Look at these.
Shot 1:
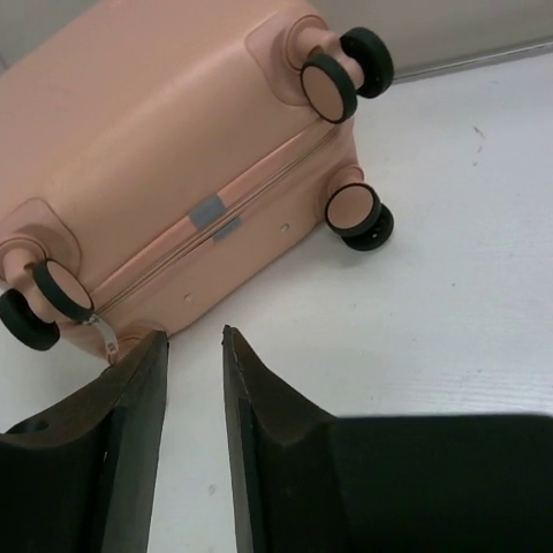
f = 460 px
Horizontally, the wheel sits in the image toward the right.
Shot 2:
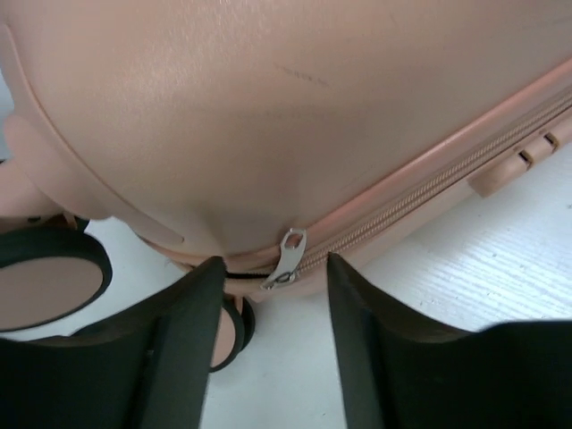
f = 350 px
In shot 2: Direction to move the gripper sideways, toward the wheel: left.
